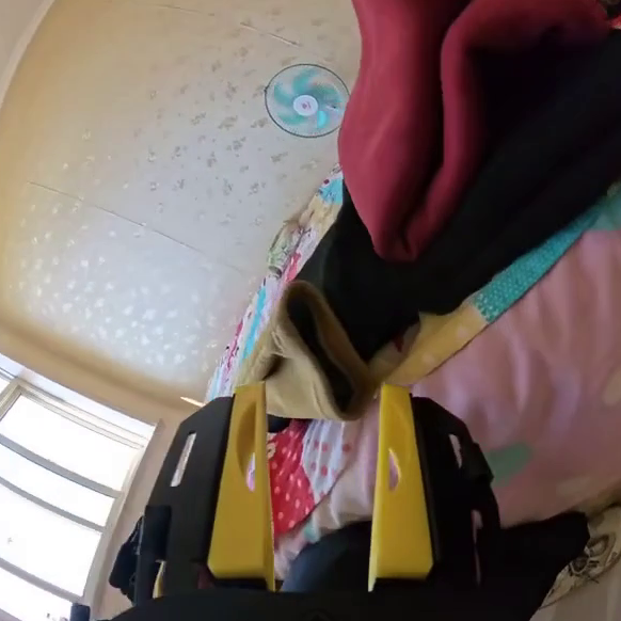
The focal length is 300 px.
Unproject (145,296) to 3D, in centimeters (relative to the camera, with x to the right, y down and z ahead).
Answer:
(-108.4, -14.4, 184.2)

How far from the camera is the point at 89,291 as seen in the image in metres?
1.801

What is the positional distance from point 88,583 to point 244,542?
2.075m

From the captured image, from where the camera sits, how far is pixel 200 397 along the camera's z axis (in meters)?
2.215

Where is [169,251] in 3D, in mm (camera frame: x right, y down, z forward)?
(-844, -392, 1725)

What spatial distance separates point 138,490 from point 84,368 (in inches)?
45.00

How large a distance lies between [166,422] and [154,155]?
184.2 cm

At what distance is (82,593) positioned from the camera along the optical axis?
842 mm

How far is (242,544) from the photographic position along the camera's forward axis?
5.2cm

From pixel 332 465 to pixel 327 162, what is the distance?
1.597m

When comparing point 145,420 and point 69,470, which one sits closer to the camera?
point 69,470

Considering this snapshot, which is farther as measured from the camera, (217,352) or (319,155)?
(217,352)

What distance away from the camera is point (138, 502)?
4.767 ft

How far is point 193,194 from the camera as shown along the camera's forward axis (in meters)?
1.593

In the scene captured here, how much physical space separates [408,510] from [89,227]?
219.5 cm

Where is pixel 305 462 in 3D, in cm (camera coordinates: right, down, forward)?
(-0.5, 15.2, 27.5)

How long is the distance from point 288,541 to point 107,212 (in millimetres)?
2011

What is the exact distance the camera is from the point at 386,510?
0.194 feet

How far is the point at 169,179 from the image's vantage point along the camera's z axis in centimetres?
154.6

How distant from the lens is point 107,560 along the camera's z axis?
106.2cm
